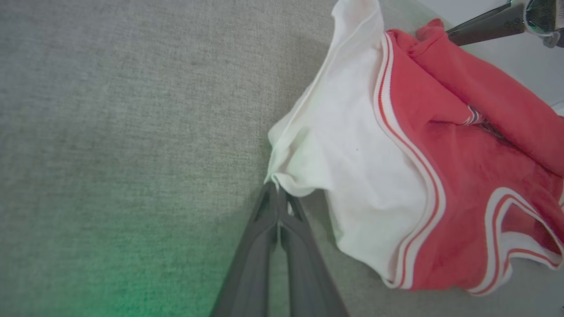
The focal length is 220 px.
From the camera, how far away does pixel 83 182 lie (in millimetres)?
74

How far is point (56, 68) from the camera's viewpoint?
0.079 m

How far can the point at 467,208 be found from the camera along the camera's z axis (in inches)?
5.94

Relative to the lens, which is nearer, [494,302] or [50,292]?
[50,292]

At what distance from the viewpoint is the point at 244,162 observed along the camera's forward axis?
10.1 cm

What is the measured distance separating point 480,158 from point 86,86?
0.273m

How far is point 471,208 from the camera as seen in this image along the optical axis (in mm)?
153

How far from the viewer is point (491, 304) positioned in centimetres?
13.4

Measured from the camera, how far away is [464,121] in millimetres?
183

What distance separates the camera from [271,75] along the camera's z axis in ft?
0.399

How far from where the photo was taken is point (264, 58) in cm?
12.3

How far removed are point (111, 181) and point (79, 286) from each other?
0.115ft

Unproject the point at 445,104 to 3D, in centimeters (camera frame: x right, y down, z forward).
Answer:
(13.1, -3.8, 16.8)

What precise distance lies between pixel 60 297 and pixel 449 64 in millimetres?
260

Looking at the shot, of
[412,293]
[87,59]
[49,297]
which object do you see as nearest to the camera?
[49,297]

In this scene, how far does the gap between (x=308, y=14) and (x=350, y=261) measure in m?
0.160

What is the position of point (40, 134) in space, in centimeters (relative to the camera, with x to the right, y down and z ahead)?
(-8.6, -0.6, 7.2)

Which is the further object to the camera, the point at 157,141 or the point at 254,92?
the point at 254,92

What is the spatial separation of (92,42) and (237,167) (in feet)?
0.267

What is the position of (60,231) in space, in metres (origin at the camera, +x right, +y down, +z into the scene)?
(-0.073, 0.026, 0.068)

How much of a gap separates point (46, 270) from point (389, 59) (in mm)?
201

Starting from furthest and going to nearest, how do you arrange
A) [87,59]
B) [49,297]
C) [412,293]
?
[412,293] → [87,59] → [49,297]
